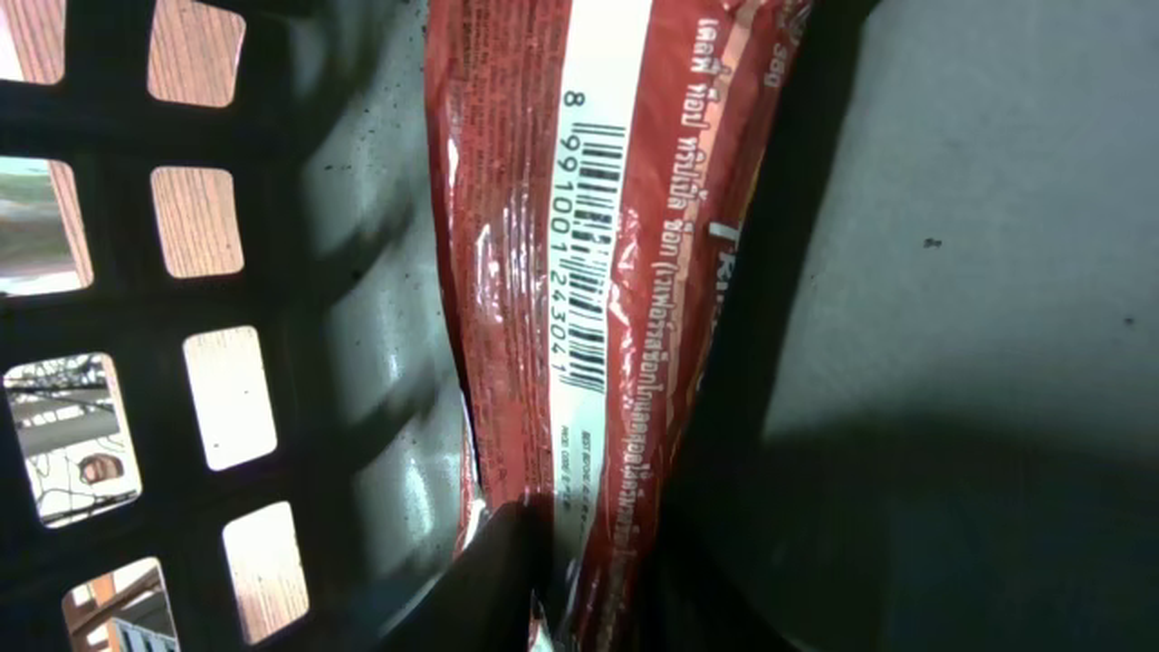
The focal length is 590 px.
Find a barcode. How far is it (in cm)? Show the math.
Pixel: (585, 263)
Opposite edges: (577, 386), (599, 126)
Span in the image = sqrt((599 - 577)^2 + (386 - 126)^2) = 261 px
True span ≈ 3.1 cm
Depth = focal length * true span / span in the image = 590 * 3.1 / 261 = 7.0 cm
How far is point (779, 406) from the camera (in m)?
0.081
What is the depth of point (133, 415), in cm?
9.3
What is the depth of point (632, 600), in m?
0.077
